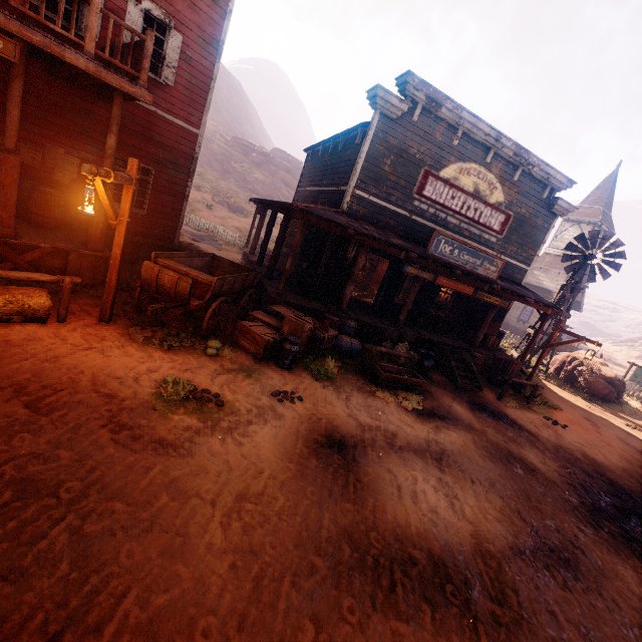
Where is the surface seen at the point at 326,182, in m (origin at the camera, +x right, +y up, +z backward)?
(0.24, 5.97, -13.80)

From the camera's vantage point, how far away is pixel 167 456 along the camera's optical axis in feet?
13.7

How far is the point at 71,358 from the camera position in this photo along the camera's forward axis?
538cm

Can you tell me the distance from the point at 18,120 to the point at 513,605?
1132cm

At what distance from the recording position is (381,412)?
7418 millimetres

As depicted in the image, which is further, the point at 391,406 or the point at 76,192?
the point at 76,192

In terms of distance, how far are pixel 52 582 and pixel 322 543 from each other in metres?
2.55

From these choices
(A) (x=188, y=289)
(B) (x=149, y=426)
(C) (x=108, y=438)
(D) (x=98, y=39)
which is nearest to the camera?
(C) (x=108, y=438)

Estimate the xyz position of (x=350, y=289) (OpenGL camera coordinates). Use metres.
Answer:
(0.99, 1.05, -10.71)

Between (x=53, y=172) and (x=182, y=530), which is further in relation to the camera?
(x=53, y=172)

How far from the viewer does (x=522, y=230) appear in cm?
1431

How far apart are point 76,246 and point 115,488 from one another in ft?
22.1

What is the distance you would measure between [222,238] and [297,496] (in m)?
24.6

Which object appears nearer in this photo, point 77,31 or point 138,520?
point 138,520

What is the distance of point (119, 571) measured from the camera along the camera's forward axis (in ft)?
9.36

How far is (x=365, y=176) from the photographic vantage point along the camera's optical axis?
37.3 ft

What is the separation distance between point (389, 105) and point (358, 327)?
24.4ft

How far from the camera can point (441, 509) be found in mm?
5078

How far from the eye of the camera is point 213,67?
10617 mm

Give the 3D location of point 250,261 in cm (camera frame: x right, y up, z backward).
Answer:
(-343, 289, -1556)

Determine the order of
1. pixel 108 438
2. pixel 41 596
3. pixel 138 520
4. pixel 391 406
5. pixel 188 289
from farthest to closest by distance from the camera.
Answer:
pixel 391 406 → pixel 188 289 → pixel 108 438 → pixel 138 520 → pixel 41 596

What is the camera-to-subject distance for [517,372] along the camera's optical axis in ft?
48.7

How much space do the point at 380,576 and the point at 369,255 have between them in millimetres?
15547
